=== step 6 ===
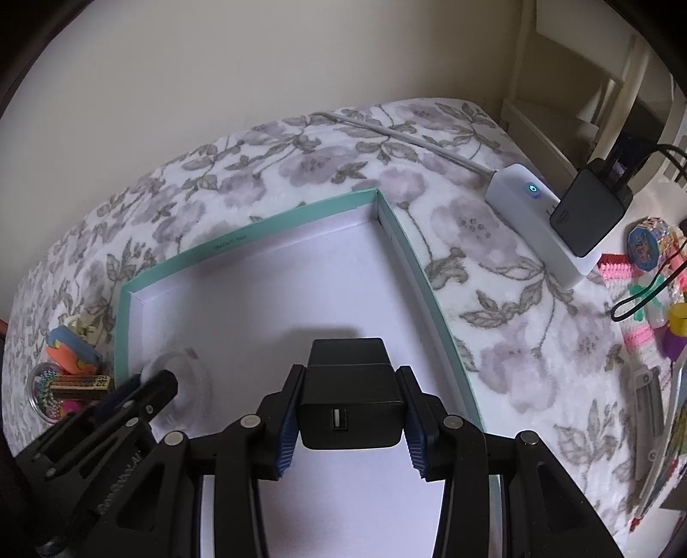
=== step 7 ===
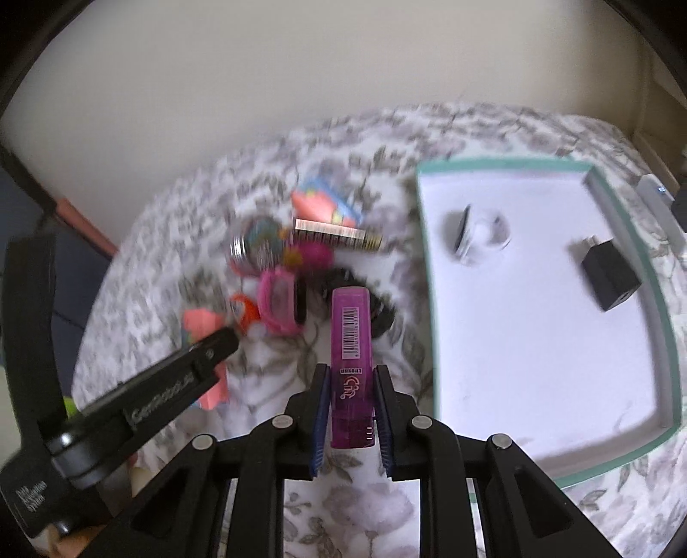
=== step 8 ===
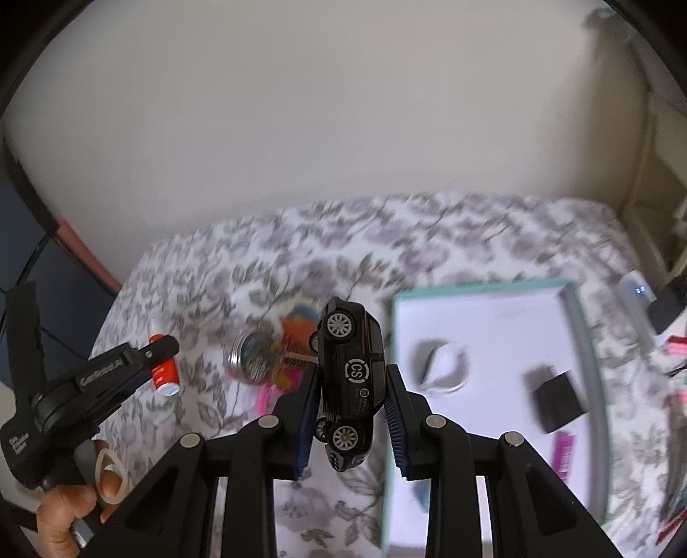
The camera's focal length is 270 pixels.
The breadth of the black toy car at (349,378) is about 1.0 inches.
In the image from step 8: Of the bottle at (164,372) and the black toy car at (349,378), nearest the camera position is the black toy car.
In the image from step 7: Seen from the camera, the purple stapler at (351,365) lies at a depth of 4.7 inches.
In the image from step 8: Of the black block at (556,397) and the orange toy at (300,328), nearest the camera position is the black block.
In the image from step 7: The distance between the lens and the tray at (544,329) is 6.5 inches.
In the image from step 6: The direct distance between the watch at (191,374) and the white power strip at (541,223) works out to 11.3 inches.
